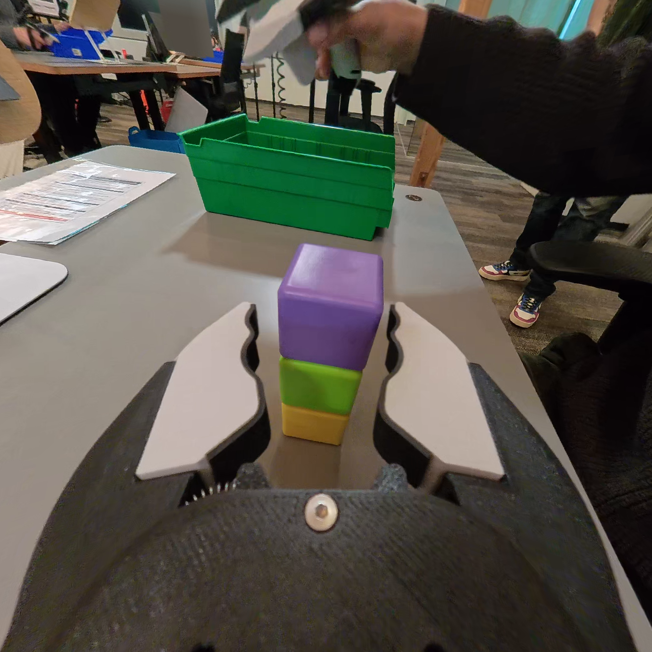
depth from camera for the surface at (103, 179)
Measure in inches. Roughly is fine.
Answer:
19
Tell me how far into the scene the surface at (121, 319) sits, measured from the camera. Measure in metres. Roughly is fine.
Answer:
0.25
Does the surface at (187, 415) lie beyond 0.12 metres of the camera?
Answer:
No.
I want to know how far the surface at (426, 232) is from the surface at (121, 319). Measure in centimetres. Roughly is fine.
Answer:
43
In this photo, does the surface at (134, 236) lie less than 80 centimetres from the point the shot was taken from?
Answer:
Yes.
